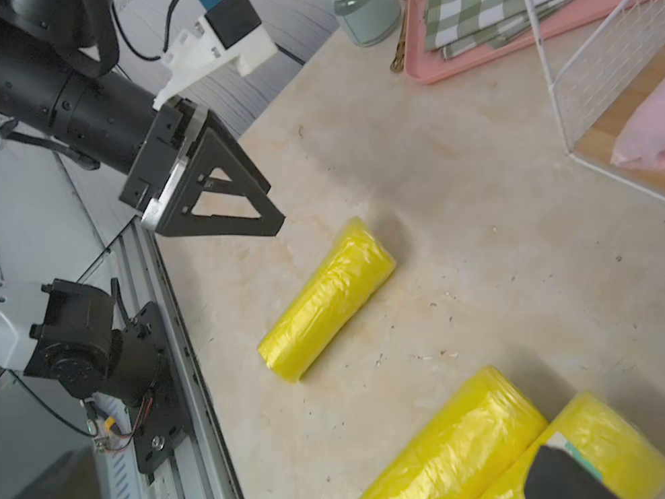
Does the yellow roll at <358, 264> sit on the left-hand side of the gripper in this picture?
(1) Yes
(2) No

2

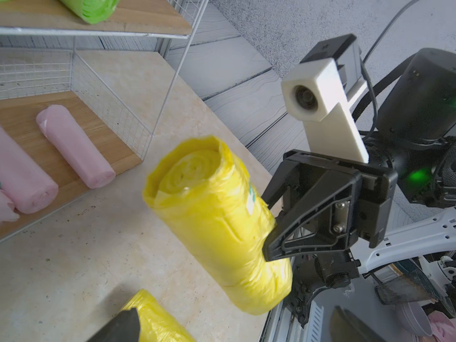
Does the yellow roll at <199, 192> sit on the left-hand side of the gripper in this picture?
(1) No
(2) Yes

2

